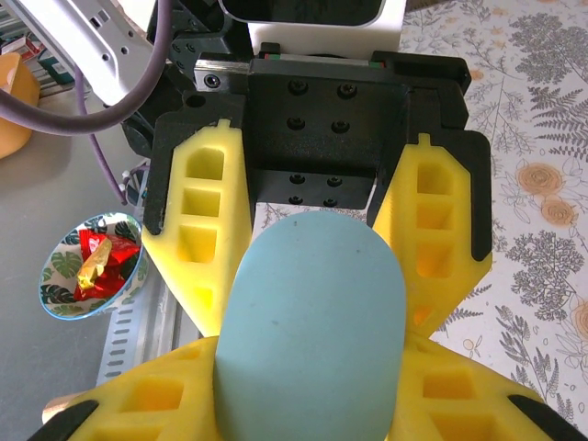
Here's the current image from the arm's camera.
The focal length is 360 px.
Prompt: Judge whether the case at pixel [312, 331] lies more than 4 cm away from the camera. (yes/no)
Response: yes

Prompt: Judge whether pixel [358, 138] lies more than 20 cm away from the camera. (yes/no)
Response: no

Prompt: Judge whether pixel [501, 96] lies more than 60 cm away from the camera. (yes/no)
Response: no

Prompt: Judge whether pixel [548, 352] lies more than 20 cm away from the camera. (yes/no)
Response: yes

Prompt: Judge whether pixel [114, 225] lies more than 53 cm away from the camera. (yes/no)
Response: no

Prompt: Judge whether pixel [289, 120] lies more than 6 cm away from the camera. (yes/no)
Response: yes

